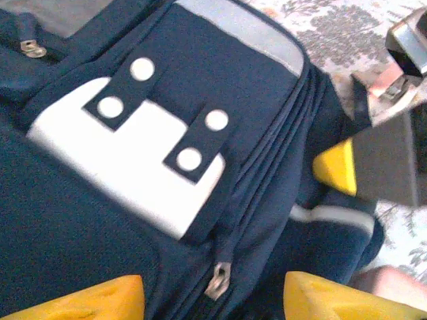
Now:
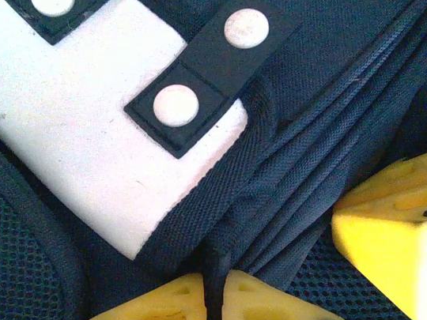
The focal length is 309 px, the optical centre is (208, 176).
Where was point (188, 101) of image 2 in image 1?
[195, 156]
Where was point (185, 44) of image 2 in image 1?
[187, 128]
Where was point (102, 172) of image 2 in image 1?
[147, 196]
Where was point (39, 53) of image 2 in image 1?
[108, 132]
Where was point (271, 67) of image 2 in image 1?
[235, 141]
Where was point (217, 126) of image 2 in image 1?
[209, 172]
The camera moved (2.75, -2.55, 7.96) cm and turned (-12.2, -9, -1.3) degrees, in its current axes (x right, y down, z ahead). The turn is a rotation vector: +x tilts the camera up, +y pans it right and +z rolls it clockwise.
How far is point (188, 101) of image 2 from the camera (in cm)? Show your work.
Same point in image 1: (195, 156)
Lens distortion: small
Without the rotation = (195, 156) rotated by (12.2, 9, 1.3) degrees = (246, 88)
Disparity in x = 246 − 188 = 58 px
Pixels from centre = 246 − 208 = 38 px
Depth = (focal length × move right − pixels from centre × move ahead) ÷ disparity = (309 × 2.75 − 38 × 7.96) ÷ 58 = (849.75 − 302.48) ÷ 58 = 547.27 ÷ 58 = 9.4 cm
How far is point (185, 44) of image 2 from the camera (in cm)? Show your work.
Same point in image 1: (187, 128)
Lens distortion: small
Without the rotation = (187, 128) rotated by (12.2, 9, 1.3) degrees = (238, 57)
Disparity in x = 238 − 185 = 53 px
Pixels from centre = 238 − 208 = 30 px
Depth = (focal length × move right − pixels from centre × move ahead) ÷ disparity = (309 × 2.75 − 30 × 7.96) ÷ 53 = (849.75 − 238.8) ÷ 53 = 610.95 ÷ 53 = 11.5 cm
